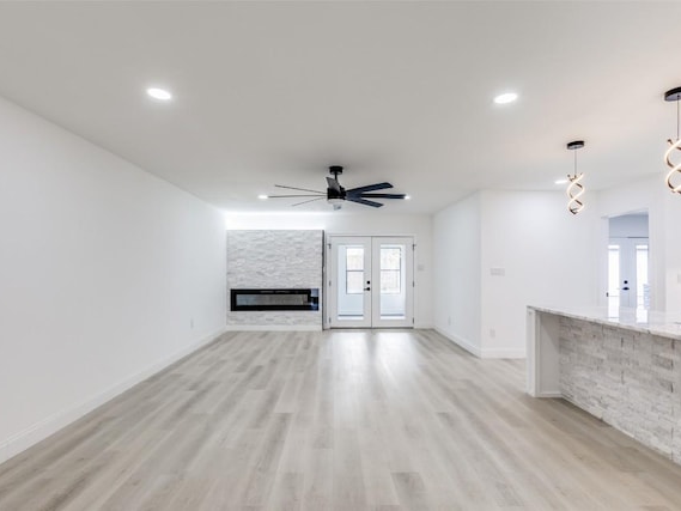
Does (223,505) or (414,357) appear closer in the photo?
(223,505)

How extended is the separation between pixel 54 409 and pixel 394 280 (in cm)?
638

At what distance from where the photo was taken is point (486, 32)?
1.83 m

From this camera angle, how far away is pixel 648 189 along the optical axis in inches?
190

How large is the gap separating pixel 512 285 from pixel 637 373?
8.82 ft

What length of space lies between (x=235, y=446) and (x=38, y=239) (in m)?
2.25

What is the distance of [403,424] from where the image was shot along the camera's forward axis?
3.13 metres

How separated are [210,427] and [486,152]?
3719mm

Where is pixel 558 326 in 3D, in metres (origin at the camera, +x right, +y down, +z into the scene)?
(2.36, 0.77, 3.94)

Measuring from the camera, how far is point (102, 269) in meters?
3.56

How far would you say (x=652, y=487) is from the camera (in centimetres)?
227

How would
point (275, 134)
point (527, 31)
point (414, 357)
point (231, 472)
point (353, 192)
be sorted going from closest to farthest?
point (527, 31), point (231, 472), point (275, 134), point (353, 192), point (414, 357)

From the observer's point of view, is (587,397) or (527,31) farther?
(587,397)

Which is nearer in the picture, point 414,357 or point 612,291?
point 414,357

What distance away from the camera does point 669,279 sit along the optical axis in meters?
4.57

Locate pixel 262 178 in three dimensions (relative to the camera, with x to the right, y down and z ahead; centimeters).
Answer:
(-105, -103, 477)

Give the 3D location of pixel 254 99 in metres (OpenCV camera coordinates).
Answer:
(-0.61, -1.11, 2.53)

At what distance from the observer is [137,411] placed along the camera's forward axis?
11.1ft

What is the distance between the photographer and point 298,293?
25.3 feet

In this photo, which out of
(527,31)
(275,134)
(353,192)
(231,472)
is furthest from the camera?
(353,192)

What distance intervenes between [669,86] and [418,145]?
5.87 feet

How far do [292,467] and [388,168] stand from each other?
127 inches

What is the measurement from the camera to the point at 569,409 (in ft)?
11.5
